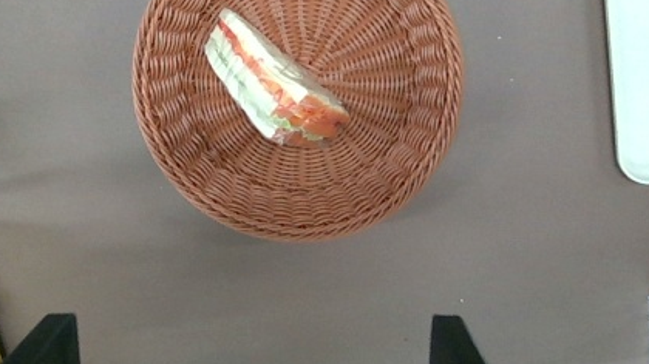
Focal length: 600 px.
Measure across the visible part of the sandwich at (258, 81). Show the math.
Physical size ~ 13.9 cm
Edge pixels: (209, 39), (325, 139)
Apparent size = sqrt((325 - 209)**2 + (139 - 39)**2) = 153 px
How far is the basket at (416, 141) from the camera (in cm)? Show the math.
Physical size ~ 29.2 cm
Edge pixels: (133, 77), (462, 77)
Apparent size = 462 - 133 = 329 px
Distance from the camera = focal length * physical size / apparent size = 600 * 29.2 / 329 = 53.3 cm
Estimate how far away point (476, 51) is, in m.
0.58
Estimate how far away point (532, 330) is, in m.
0.64
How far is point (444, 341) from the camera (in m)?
0.13
